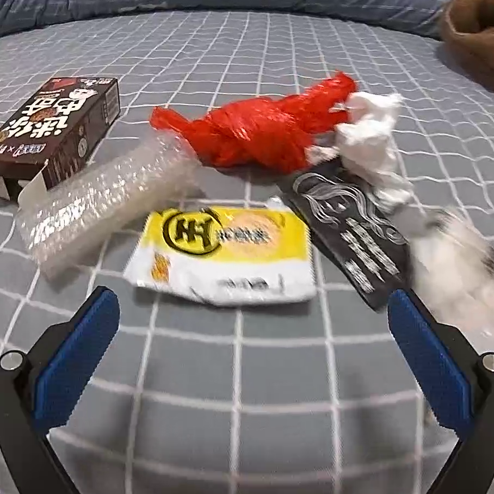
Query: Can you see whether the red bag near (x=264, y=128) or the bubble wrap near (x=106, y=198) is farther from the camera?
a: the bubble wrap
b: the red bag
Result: b
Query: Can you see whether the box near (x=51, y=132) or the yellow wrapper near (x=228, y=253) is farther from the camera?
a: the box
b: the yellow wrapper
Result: a
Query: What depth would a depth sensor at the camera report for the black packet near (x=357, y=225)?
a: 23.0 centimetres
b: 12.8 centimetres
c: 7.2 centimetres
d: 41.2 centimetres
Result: a
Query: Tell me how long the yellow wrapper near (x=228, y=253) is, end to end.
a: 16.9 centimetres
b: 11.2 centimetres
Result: b
